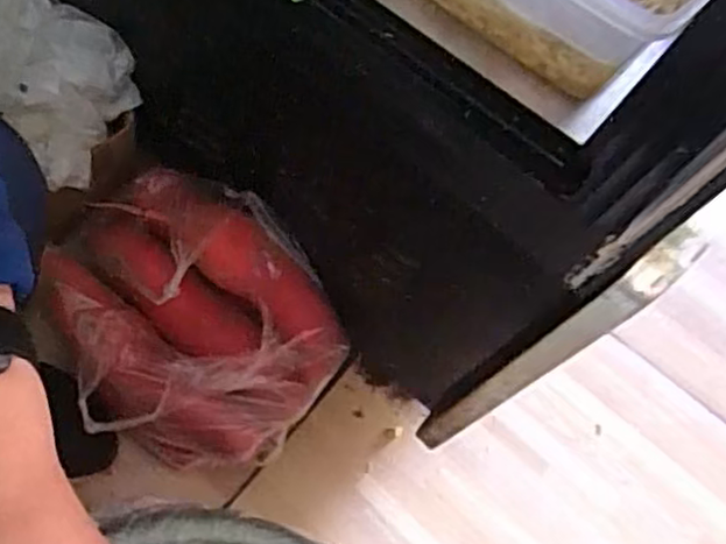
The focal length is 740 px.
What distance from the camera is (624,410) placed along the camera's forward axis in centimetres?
85.8

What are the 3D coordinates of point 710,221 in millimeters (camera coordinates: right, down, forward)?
(373, -68, 930)

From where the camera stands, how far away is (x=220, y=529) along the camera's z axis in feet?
1.392

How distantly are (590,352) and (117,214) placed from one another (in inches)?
20.11

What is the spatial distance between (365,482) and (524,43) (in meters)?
0.472

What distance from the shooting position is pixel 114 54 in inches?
24.33

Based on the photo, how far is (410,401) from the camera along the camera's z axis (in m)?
0.791

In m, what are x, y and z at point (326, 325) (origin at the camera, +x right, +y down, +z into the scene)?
(-0.038, 0.043, 0.686)

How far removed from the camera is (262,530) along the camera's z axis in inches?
16.98

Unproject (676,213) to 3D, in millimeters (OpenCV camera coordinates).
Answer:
(133, -30, 364)

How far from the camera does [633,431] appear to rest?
0.854 meters

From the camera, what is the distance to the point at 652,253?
390 millimetres

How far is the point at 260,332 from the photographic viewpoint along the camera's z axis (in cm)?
64.5

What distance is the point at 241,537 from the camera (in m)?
0.427
